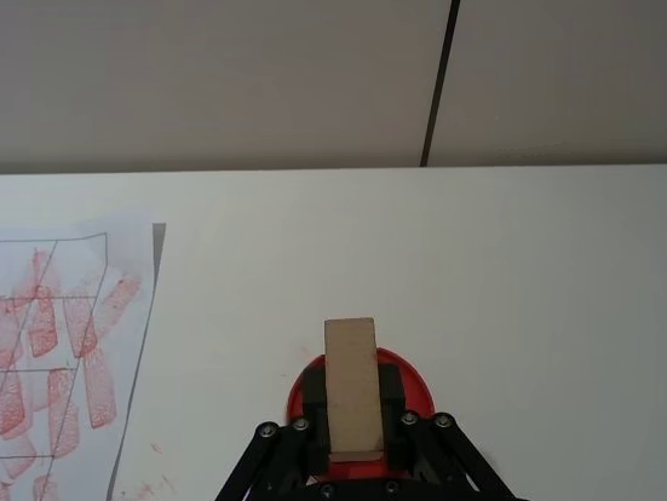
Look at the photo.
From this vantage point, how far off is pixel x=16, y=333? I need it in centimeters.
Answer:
Pixel x=16, y=333 appears at a camera distance of 23.3 cm.
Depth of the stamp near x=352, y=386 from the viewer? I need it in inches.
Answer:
In camera coordinates, the stamp near x=352, y=386 has a depth of 6.2 in.
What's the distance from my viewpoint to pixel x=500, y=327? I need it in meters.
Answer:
Along the camera's viewing axis, pixel x=500, y=327 is 0.240 m out.
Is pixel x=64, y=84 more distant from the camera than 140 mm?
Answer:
Yep
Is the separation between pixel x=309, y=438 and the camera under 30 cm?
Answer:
Yep
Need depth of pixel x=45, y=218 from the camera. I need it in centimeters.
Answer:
Pixel x=45, y=218 has a depth from the camera of 27.1 cm.
